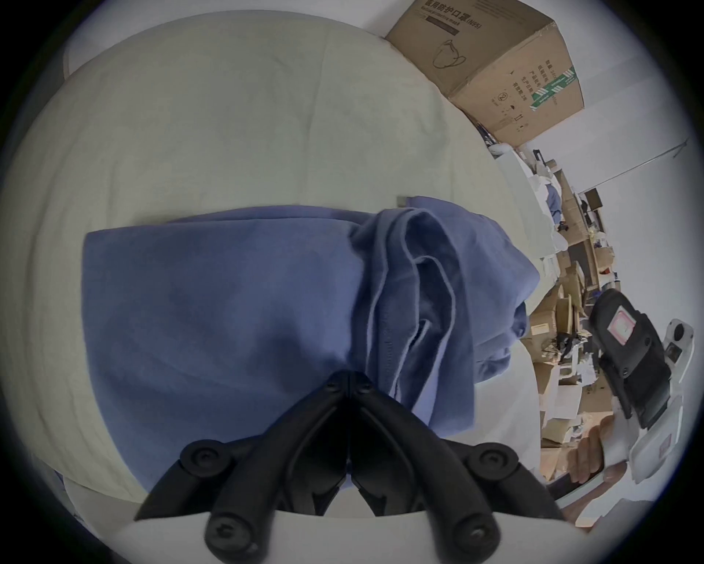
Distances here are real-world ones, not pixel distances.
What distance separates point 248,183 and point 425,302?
0.459 feet

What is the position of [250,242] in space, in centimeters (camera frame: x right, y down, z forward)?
(-5.2, -2.1, 9.8)

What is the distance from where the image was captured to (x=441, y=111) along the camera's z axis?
31.6 centimetres

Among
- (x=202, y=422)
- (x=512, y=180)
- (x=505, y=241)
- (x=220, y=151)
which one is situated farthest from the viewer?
(x=512, y=180)

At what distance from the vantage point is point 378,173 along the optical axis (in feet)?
0.569

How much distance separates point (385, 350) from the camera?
3.97 inches

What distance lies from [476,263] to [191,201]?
0.717ft

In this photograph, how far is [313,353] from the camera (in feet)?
0.328

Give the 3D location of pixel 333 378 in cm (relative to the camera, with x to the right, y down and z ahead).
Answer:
(-0.9, 4.5, 9.1)

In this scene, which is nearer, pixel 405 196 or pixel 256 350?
pixel 256 350

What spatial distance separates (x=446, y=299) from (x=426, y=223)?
4.8cm

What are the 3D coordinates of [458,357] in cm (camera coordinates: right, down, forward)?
(7.1, 5.0, 12.3)

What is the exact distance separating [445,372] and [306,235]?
123 mm

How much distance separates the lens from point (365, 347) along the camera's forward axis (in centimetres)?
10.4

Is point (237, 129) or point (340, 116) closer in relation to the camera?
point (237, 129)

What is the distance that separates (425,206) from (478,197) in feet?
0.561

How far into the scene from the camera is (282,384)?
94mm

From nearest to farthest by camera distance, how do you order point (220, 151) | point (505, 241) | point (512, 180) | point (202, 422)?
point (202, 422) → point (220, 151) → point (505, 241) → point (512, 180)

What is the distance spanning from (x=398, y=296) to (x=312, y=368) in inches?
2.23

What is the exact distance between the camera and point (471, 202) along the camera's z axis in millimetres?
248

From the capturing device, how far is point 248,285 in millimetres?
94

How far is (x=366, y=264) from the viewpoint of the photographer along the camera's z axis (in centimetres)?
11.6

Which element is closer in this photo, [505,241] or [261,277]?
[261,277]
